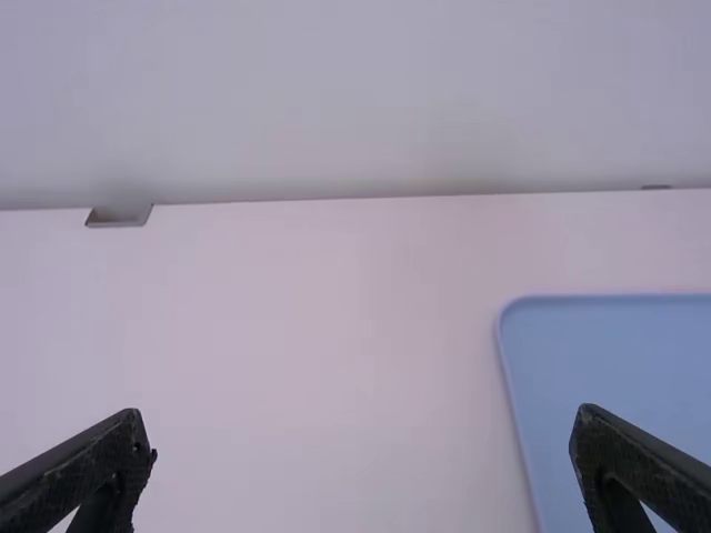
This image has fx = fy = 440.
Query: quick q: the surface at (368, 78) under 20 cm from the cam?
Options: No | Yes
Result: No
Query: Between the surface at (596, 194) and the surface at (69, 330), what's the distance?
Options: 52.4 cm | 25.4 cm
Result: 52.4 cm
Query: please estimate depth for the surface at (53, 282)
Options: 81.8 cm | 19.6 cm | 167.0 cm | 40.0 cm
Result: 40.0 cm
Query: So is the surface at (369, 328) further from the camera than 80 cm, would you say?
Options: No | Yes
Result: No
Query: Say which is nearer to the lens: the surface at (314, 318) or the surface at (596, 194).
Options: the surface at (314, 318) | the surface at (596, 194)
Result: the surface at (314, 318)
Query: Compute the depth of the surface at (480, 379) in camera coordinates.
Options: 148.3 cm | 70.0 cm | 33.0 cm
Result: 33.0 cm
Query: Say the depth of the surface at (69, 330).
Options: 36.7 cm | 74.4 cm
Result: 36.7 cm
